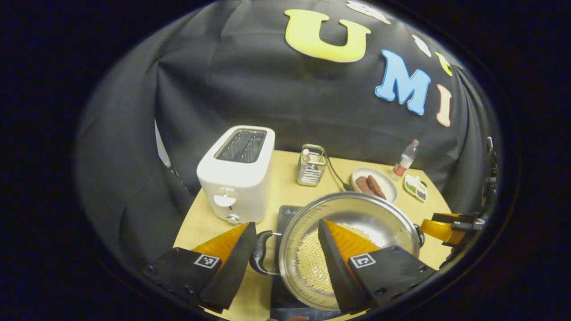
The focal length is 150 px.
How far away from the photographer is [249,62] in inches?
14.18

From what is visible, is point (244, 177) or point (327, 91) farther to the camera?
point (327, 91)

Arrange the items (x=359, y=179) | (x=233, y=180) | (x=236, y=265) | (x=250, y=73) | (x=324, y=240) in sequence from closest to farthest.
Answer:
(x=236, y=265) → (x=324, y=240) → (x=233, y=180) → (x=250, y=73) → (x=359, y=179)

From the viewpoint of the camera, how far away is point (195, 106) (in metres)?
0.441

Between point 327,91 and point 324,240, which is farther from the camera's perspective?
point 327,91

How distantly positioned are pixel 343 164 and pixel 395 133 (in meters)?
0.354

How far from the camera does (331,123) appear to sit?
1.729ft

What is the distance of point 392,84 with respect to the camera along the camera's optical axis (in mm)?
395

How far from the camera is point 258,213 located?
0.938 ft

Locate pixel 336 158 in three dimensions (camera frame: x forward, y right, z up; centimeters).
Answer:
(61.6, 23.0, 1.3)

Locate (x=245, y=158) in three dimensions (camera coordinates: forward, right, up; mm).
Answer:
(253, -73, 7)

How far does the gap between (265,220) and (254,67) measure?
53.4 cm

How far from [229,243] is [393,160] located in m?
0.881

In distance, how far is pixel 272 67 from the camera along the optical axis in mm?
381

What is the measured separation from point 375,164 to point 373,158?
41mm

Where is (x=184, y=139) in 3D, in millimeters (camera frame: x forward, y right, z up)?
(514, -447, 112)

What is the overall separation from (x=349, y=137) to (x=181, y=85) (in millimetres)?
751

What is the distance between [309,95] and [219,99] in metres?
0.328

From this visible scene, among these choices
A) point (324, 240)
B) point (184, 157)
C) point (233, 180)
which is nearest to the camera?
point (324, 240)

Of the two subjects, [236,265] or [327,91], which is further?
[327,91]

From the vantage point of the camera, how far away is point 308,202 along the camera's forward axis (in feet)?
1.290

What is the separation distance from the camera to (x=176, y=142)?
0.515 m

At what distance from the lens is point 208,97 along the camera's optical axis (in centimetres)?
42.8
